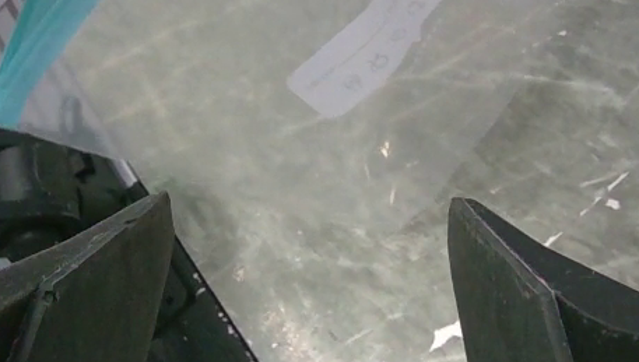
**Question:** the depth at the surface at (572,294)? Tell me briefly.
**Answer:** The distance from the camera to the surface at (572,294) is 85 millimeters.

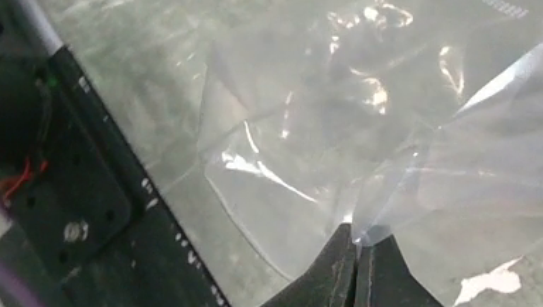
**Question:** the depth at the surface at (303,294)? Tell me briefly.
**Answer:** The distance from the camera to the surface at (303,294) is 97 millimeters.

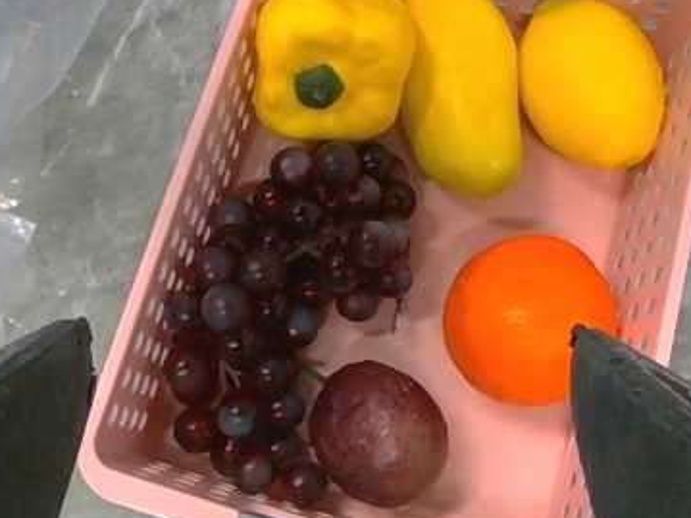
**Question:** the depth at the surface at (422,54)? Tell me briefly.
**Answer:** The distance from the camera to the surface at (422,54) is 386 millimeters.

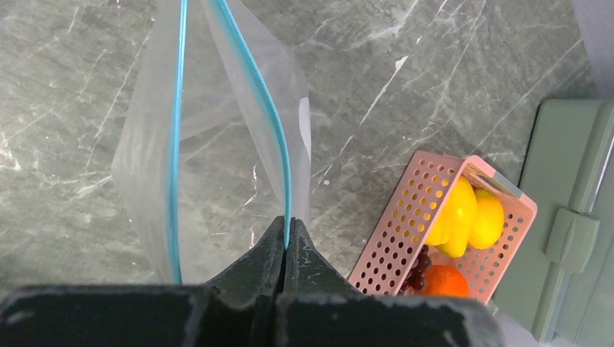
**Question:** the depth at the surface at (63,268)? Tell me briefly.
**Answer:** The distance from the camera to the surface at (63,268) is 306 millimeters.

